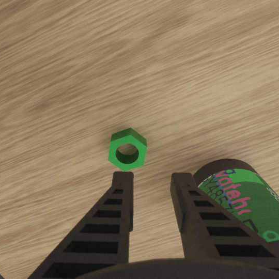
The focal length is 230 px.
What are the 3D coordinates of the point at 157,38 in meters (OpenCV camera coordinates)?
(0.011, -0.062, 0.143)

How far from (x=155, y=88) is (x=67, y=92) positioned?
60mm

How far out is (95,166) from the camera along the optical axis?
0.180 metres

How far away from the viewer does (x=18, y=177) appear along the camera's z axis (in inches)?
7.18

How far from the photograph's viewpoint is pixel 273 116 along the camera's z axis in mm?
166

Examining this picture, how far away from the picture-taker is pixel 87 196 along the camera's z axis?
19.2 cm

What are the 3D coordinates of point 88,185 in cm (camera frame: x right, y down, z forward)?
(-4.2, 3.8, 18.7)

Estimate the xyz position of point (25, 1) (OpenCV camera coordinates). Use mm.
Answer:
(-67, -81, 132)

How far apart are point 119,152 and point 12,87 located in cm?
8.7

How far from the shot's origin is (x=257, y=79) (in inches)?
6.11

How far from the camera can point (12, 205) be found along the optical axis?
0.194 meters

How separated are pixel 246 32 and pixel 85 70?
103 millimetres

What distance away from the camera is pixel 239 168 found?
6.57 inches

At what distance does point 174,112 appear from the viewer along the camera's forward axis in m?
0.163

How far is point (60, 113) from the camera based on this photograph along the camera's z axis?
0.161 m
